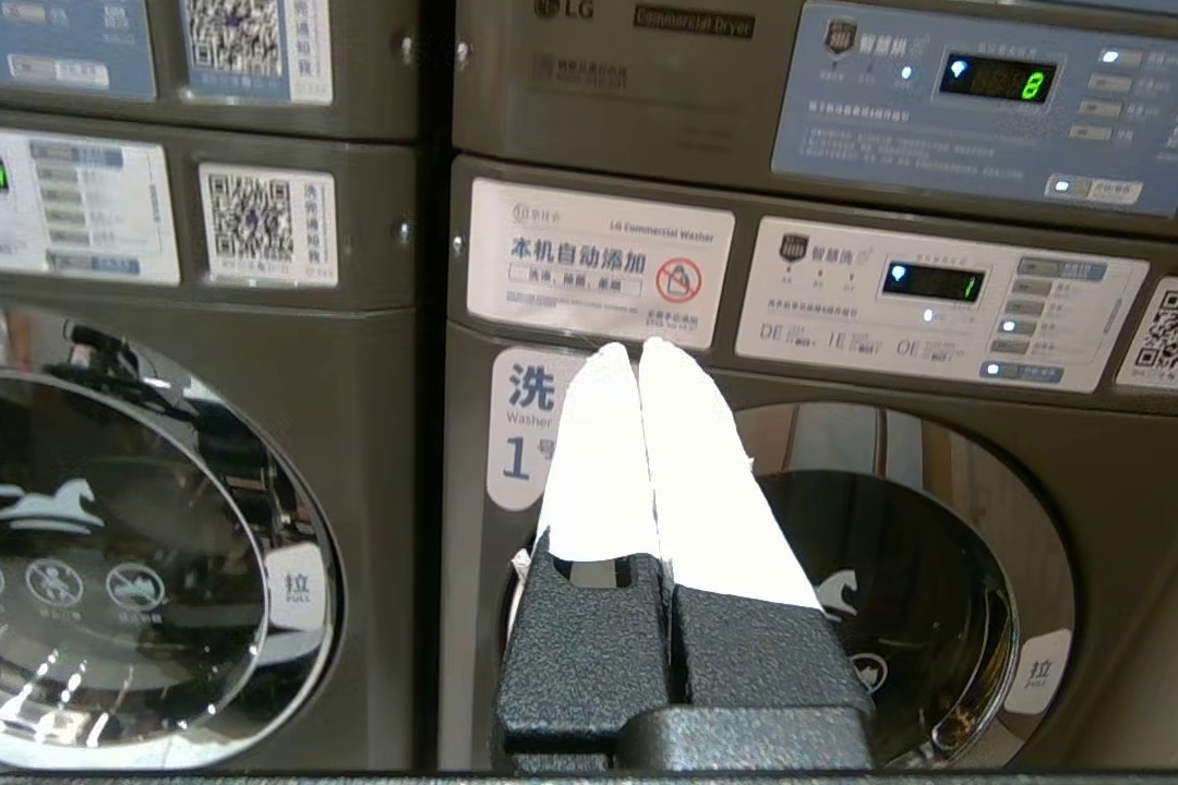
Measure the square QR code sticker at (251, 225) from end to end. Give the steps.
Real size ≈ 9.7 cm
Edge pixels: (205, 225), (335, 225)
Size in pixels = 335 − 205 = 130 px
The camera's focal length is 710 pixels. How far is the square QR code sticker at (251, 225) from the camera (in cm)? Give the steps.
Depth = focal length × real size / size in pixels = 710 × 9.7 / 130 = 53.0 cm
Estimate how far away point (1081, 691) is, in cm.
70.0
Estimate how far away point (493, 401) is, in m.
0.58
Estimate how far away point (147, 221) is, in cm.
53.1
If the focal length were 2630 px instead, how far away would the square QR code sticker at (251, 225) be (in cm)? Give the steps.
Depth = focal length × real size / size in pixels = 2630 × 9.7 / 130 = 196.2 cm
